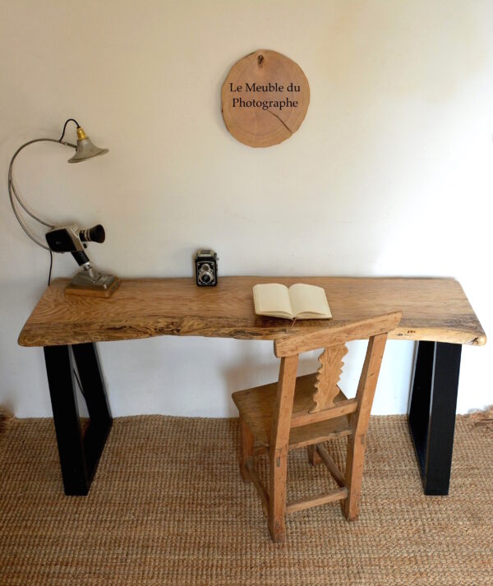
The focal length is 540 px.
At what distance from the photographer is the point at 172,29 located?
70.1 inches

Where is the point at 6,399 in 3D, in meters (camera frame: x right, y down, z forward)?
(-1.10, 0.49, 2.50)

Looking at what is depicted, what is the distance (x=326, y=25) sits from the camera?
1769mm

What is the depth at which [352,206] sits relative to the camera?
2062 mm

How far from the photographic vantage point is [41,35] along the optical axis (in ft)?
5.88

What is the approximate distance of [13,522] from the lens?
2.05 m

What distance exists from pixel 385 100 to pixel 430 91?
0.15 m

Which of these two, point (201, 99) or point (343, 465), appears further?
point (343, 465)

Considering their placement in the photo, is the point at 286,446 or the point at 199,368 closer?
the point at 286,446

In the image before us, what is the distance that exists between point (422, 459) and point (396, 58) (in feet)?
5.04

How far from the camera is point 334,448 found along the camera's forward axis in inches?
92.4

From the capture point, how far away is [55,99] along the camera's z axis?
1879 millimetres

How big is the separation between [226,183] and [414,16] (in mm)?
828

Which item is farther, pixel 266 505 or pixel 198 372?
pixel 198 372

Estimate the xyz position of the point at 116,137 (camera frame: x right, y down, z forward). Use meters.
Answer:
(-0.46, -0.55, 1.94)

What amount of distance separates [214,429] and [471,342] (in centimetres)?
119

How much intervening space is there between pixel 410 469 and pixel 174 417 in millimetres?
1056

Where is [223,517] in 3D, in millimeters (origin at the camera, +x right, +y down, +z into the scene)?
(-85, 841, 2041)

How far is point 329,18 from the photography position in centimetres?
176

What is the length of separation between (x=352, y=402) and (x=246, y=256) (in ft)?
2.36

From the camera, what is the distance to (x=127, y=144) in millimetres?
1950
